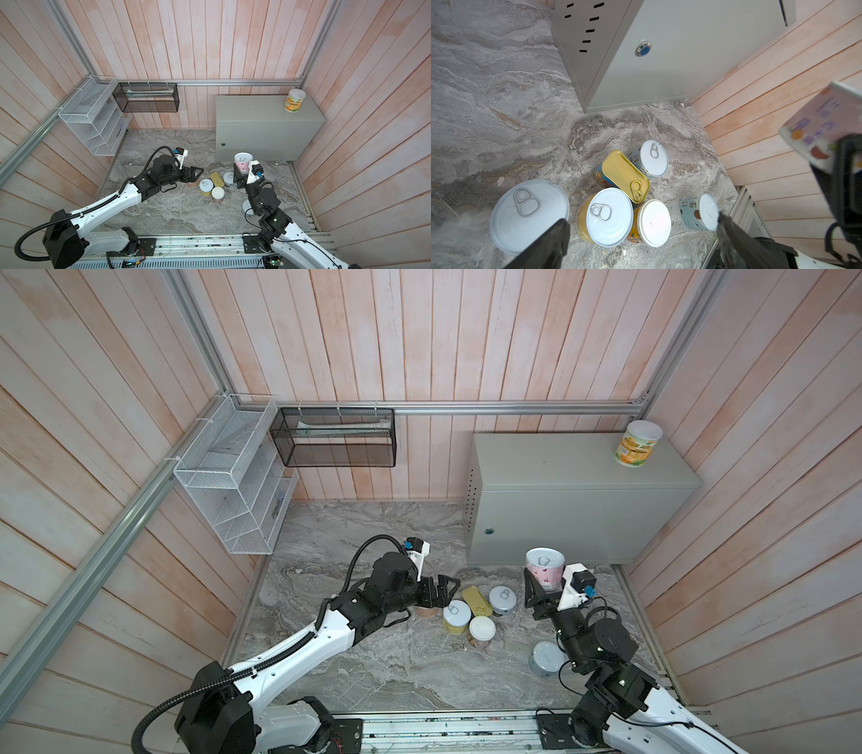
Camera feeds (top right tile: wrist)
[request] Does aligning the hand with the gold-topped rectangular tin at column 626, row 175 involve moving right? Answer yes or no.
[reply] no
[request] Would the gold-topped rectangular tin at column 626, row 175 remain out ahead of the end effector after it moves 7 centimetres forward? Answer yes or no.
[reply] yes
